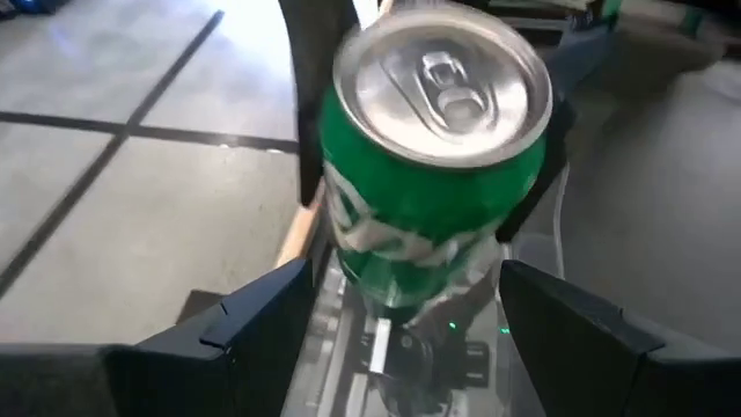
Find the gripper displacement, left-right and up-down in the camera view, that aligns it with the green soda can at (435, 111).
Right by 0.2 inches, then up by 1.9 inches
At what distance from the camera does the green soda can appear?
Around 3.6 inches
